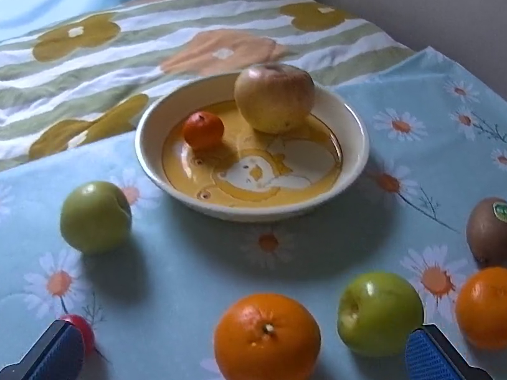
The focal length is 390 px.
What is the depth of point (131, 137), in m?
0.373
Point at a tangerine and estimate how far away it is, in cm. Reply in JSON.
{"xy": [268, 341], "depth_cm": 18.8}
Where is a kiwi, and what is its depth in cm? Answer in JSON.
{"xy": [492, 223], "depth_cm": 25.6}
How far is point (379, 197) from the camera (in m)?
0.319
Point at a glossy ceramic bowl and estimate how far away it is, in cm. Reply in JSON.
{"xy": [209, 91], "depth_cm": 38.3}
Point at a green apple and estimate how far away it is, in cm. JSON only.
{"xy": [379, 305], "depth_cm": 20.2}
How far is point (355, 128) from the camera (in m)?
0.332
